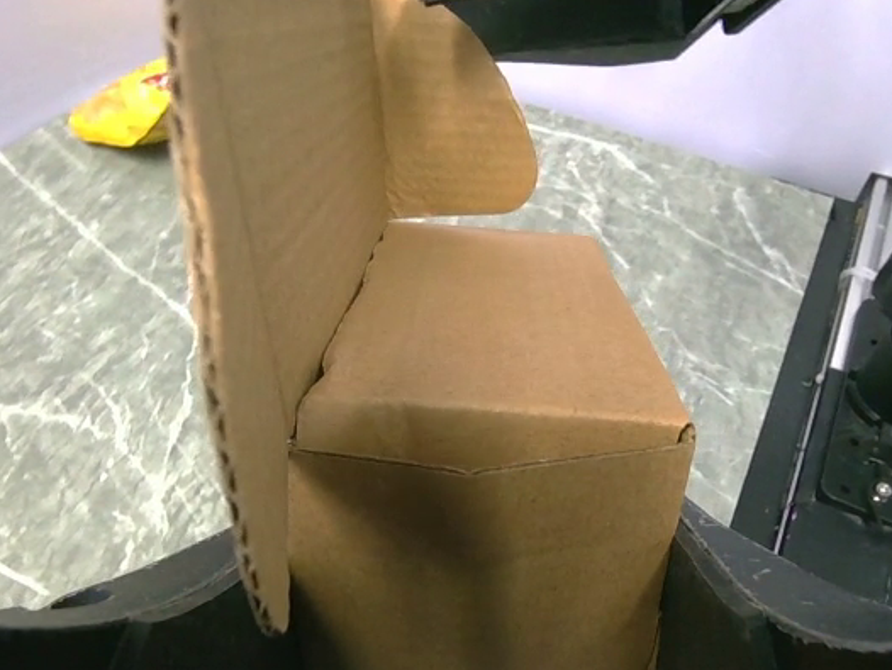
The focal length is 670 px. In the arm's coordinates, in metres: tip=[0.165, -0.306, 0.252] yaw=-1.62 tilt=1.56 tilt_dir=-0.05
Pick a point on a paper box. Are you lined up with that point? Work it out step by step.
Paper box: at (451, 428)
Going straight down, the gripper lands at: (497, 481)
Offset right in the image ~ -0.006 m
Offset up in the image ~ -0.028 m (measured in the arm's xy plane; from this camera angle, the point appears above the landing spot)
Image right, in the arm's axes = (cos(yaw), sin(yaw)) = (cos(-1.62), sin(-1.62)) = (-0.049, -0.999)
Image up, in the arm's axes = (-sin(yaw), cos(yaw)) = (0.999, -0.049)
Move = offset right * image right + offset up * image up = -0.006 * (-0.049, -0.999) + (-0.028) * (0.999, -0.049) = (-0.028, 0.007) m
Goal = tip + move = (0.165, -0.306) + (-0.028, 0.007) = (0.137, -0.299) m
Length of the move = sqrt((-0.028)**2 + 0.007**2) = 0.029 m
Lined up (within 0.02 m)? 0.029 >= 0.02, so no
